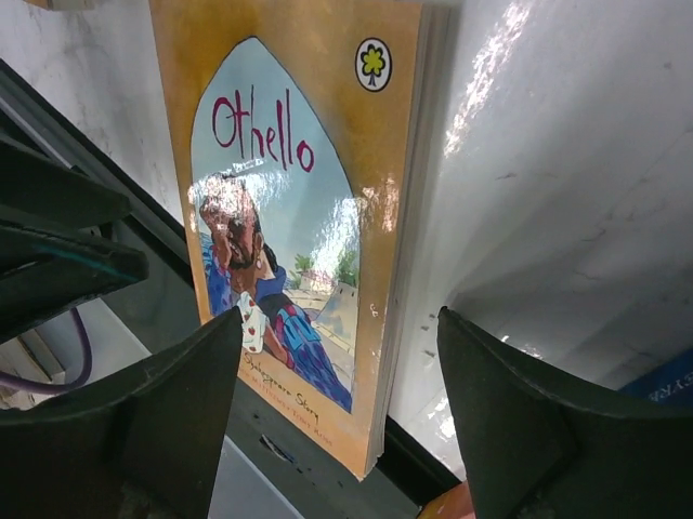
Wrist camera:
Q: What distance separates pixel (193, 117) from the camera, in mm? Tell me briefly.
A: About 183 mm.
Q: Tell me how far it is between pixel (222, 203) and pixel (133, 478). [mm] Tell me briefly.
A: Around 140 mm, point to point.
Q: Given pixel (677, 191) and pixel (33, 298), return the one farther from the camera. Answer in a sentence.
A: Pixel (33, 298) is the more distant one.
